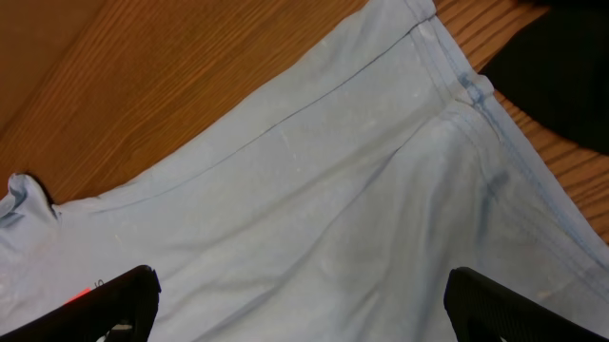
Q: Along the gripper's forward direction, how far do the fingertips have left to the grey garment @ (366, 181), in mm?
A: around 149 mm
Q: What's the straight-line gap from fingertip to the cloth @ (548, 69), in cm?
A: around 21.9 cm
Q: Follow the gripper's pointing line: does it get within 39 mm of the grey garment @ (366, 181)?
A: no
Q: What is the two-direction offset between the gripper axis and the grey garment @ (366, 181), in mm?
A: 51 mm right and 40 mm down
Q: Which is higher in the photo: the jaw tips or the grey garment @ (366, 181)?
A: the grey garment @ (366, 181)
